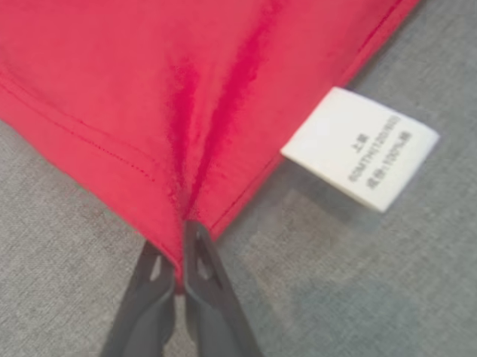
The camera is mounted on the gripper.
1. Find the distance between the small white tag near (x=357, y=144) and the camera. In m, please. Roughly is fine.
Around 0.10 metres.
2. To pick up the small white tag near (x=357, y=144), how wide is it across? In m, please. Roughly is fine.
roughly 0.03 metres
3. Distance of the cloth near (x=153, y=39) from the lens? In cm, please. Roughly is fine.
It's 15 centimetres away.
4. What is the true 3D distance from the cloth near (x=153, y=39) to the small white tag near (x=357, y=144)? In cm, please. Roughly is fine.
The distance is about 9 centimetres.
